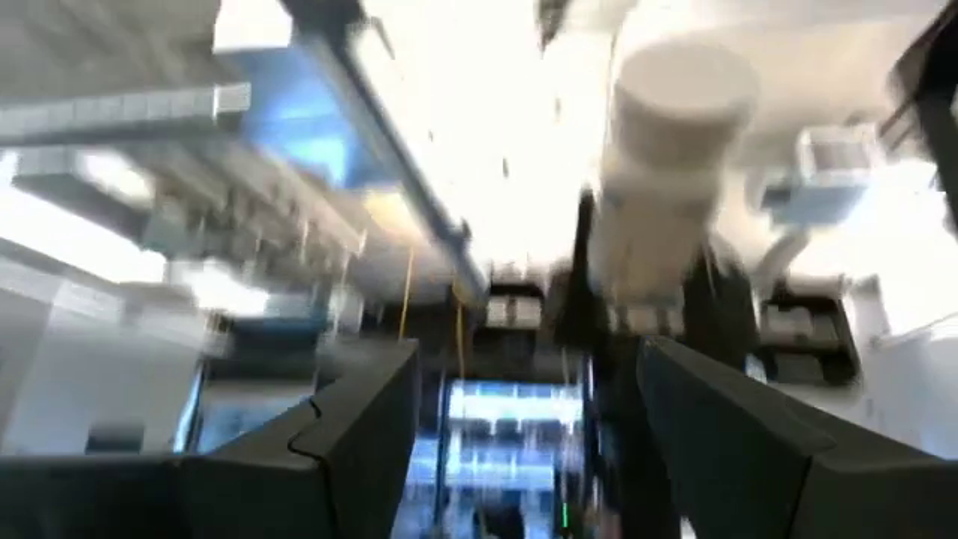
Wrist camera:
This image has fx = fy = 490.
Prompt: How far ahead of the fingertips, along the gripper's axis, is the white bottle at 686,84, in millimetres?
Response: 51 millimetres

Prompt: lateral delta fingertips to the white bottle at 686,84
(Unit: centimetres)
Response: 4.7 centimetres to the right

